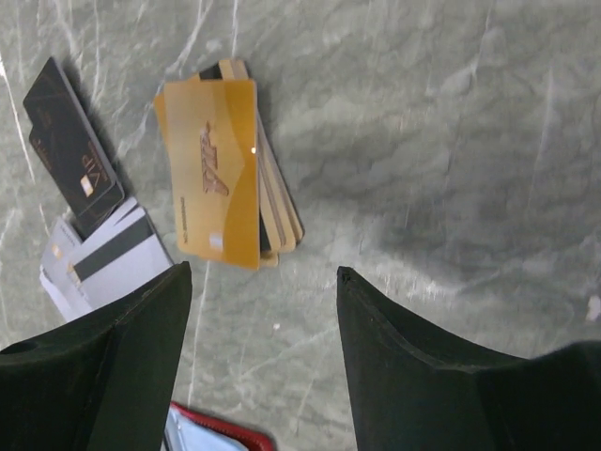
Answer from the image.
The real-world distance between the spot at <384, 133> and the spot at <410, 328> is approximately 8 centimetres.
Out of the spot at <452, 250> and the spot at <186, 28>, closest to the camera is the spot at <452, 250>.
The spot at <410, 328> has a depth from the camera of 9 centimetres.
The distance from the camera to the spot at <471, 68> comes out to 13 centimetres.
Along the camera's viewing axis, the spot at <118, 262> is 25 centimetres out.
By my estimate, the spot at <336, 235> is 17 centimetres from the camera.
